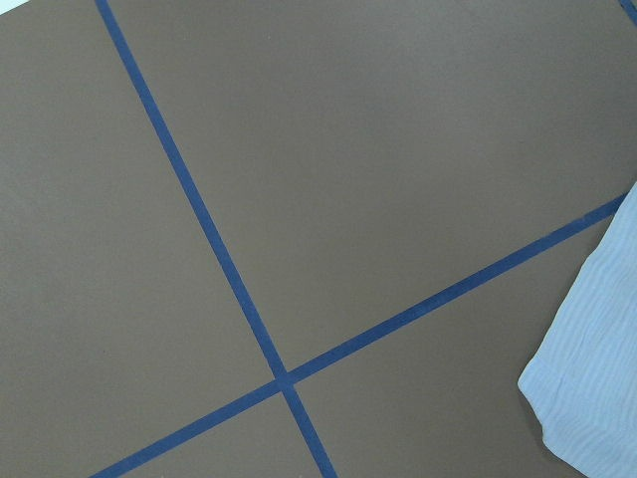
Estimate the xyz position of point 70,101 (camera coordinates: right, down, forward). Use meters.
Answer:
(-0.213, -0.120, 0.395)

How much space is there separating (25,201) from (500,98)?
40.3cm

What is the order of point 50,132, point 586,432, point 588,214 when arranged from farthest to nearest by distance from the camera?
point 50,132
point 588,214
point 586,432

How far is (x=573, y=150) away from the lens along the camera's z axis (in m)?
0.375

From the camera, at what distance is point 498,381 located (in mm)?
351

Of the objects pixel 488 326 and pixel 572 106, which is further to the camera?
pixel 572 106

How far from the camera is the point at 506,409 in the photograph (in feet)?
1.140

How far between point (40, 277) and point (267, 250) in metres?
0.185

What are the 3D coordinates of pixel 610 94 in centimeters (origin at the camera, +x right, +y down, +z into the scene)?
(24.1, -12.2, 38.1)

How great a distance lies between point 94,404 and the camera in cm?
35.7

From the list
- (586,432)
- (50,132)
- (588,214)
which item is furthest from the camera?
(50,132)

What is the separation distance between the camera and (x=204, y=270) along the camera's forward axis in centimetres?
37.0

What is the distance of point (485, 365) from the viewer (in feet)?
1.157

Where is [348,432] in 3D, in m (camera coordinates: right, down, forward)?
(0.022, 0.144, 0.349)

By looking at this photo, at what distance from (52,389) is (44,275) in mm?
91

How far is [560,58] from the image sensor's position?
38.7 cm

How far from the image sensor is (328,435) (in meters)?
0.349

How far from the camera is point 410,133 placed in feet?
1.252

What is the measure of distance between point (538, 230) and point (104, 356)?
14.03 inches

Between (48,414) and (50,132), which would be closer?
(48,414)

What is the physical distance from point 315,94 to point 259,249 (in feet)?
0.456

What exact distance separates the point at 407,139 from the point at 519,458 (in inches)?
10.18

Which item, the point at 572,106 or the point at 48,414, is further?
the point at 572,106
